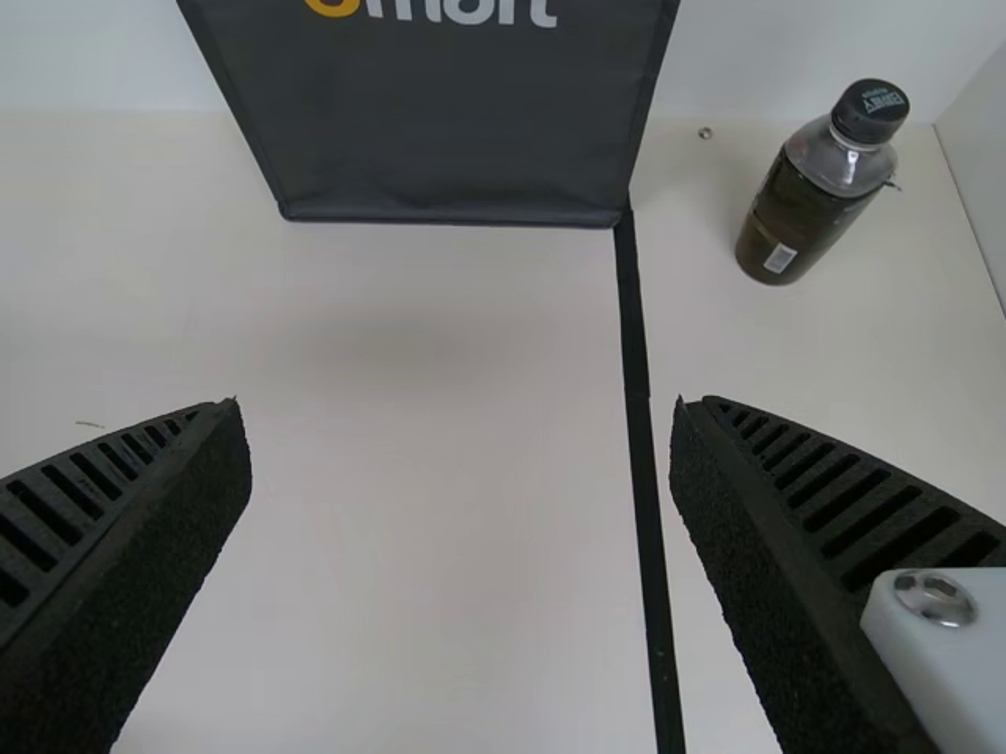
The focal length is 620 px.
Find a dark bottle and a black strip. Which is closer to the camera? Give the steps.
Dark bottle: pixel (818, 186), depth ≈ 40.8 cm
Black strip: pixel (637, 393), depth ≈ 47.1 cm
Depths: 40.8 < 47.1
Closer: dark bottle
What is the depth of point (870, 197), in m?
0.414
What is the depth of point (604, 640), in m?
0.397
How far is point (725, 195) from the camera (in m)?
0.554
